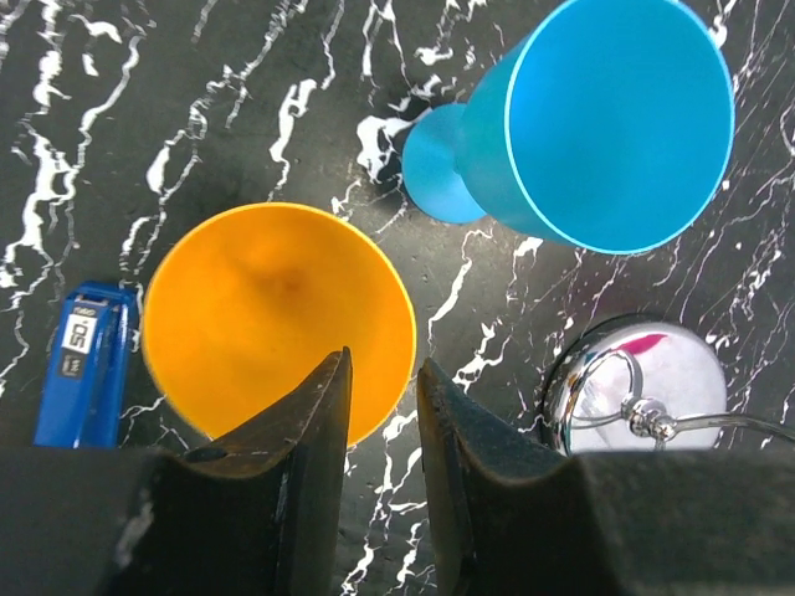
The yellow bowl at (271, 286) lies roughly 10.7cm from the fingertips.
